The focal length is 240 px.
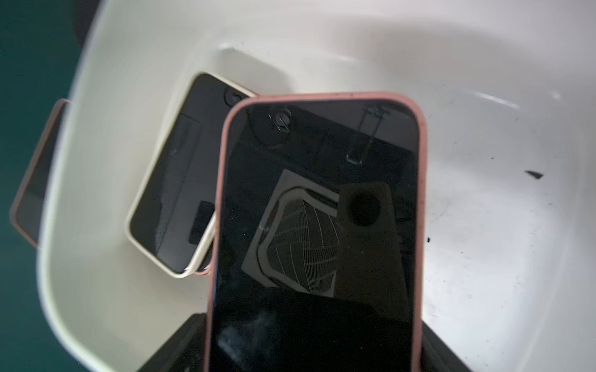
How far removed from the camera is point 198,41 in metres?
0.204

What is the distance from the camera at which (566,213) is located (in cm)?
17.0

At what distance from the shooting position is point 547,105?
17.5 centimetres

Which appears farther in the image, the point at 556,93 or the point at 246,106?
the point at 556,93

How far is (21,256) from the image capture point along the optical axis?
0.933ft

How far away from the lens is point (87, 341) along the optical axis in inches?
6.35

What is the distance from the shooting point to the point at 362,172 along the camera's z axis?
0.266 feet

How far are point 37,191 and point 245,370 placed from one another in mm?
354

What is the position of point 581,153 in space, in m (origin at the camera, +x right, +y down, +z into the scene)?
(0.196, -0.020, 0.170)

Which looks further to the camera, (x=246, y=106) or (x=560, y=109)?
(x=560, y=109)

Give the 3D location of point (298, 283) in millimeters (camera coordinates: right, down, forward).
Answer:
(0, 30, 80)

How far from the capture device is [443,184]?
7.44 inches

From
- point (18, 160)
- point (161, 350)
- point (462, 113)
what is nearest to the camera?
point (161, 350)

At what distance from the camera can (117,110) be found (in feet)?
0.572

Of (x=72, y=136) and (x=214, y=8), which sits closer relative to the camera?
(x=72, y=136)

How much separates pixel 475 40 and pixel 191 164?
0.735 ft

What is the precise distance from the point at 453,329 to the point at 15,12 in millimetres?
572

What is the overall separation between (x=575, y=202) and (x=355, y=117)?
195 mm

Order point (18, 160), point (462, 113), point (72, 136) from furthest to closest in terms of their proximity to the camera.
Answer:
point (18, 160)
point (462, 113)
point (72, 136)

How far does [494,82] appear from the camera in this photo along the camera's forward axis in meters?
0.183

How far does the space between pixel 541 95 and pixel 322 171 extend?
197 millimetres

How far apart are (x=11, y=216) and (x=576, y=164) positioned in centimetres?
55.4

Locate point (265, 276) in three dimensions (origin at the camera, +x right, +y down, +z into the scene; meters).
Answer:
(-0.011, 0.028, 0.082)
